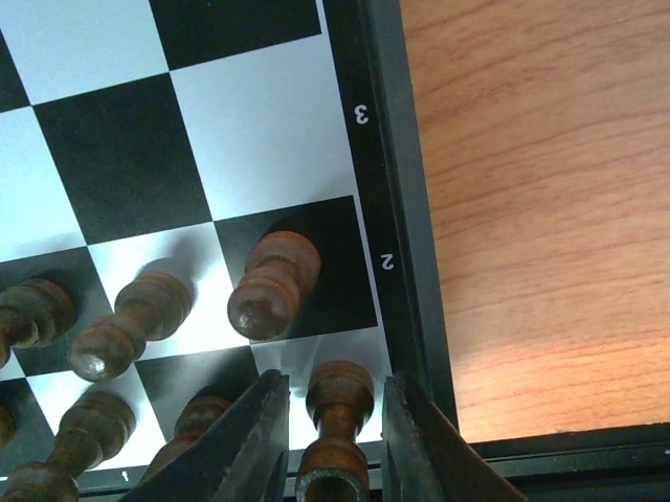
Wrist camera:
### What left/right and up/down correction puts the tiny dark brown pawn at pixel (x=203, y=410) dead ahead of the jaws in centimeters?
Slide 3.3 cm left and 0.7 cm down.

